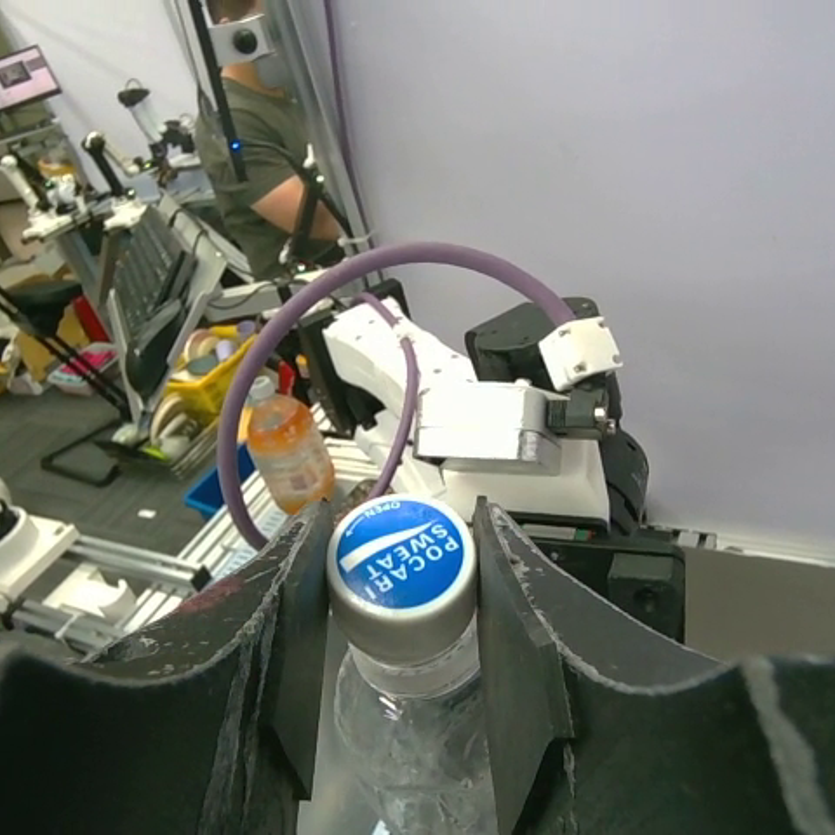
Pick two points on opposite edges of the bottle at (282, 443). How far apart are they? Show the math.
True size ≈ 9.0 cm
Edge pixels: (253, 457), (315, 428)
Size in the image = √((315 − 253)² + (457 − 428)²) = 68 px
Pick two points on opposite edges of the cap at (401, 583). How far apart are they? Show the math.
True size ≈ 4.0 cm
Edge pixels: (401, 496), (401, 688)
Size in the image = 688 − 496 = 192 px
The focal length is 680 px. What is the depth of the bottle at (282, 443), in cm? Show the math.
Distance = focal length × true size / size in the image = 680 × 9.0 / 68 = 90.0 cm
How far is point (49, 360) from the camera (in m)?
3.519
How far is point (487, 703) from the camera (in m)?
0.127
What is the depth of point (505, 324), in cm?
30.8
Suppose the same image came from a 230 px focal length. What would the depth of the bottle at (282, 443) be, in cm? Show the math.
Distance = focal length × true size / size in the image = 230 × 9.0 / 68 = 30.4 cm
